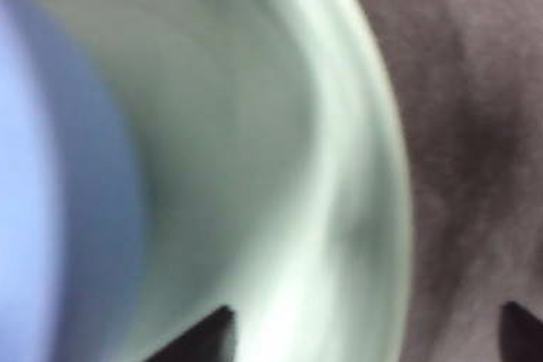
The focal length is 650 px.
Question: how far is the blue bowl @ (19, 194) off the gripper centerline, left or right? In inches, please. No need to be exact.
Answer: Something like 4 in left.

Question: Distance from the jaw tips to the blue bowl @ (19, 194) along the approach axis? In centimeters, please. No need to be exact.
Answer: 6 cm from the fingertips.

